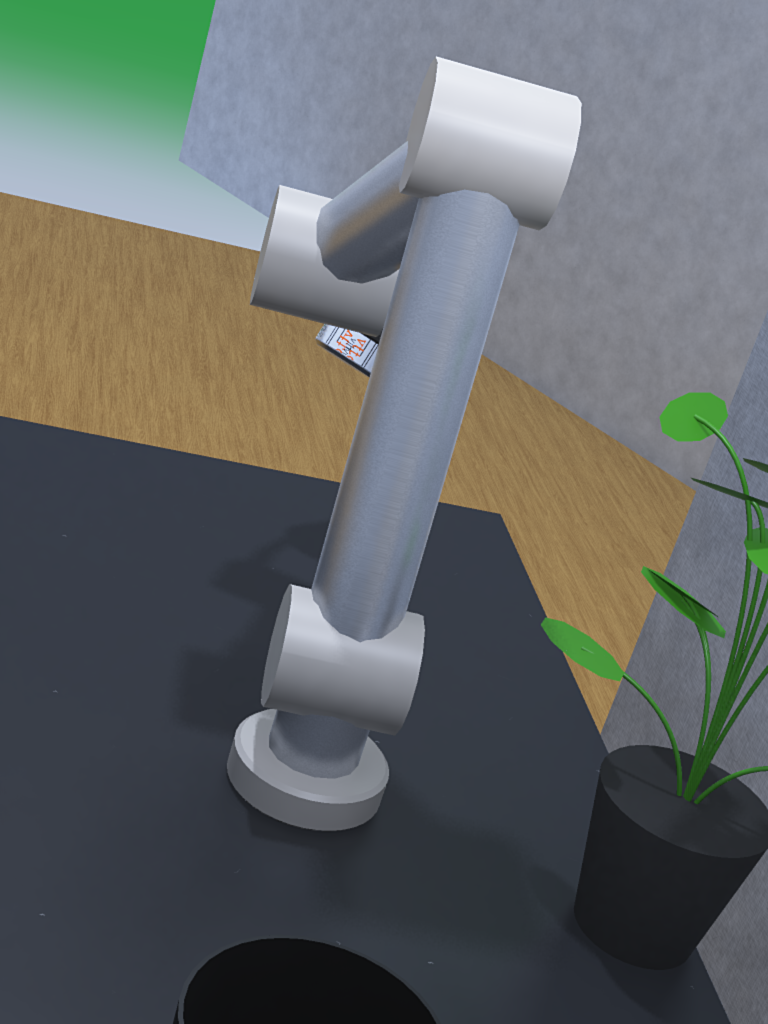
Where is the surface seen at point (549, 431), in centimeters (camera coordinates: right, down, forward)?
(45.8, -22.3, 463.0)

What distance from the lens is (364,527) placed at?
1.287 metres

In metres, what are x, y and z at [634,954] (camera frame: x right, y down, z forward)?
(0.195, 0.345, 1.302)

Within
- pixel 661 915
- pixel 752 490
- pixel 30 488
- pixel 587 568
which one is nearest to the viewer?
pixel 661 915

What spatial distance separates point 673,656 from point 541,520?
199.8cm

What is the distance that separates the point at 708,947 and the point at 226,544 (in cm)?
68.8

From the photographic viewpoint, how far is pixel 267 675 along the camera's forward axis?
4.454 ft

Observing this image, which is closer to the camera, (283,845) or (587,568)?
(283,845)

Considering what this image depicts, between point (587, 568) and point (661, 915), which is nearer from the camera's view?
point (661, 915)

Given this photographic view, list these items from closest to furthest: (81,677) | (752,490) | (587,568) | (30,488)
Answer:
(81,677) < (30,488) < (752,490) < (587,568)

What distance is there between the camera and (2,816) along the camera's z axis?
1256 millimetres

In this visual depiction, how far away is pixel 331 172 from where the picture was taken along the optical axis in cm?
551.8

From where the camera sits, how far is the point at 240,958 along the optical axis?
3.490 ft

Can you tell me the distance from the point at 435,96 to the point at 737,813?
0.593 meters

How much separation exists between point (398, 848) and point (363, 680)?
0.154m

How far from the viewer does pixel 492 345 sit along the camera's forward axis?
5043 millimetres

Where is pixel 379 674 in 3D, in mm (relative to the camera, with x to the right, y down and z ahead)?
(-4, 127, 1308)

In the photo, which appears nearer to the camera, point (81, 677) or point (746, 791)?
point (746, 791)

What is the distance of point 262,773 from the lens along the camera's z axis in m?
1.342

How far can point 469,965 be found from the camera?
4.110ft

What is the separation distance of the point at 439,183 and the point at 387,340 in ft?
0.414

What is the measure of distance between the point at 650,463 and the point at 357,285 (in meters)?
3.362

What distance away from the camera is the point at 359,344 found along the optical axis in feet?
5.531
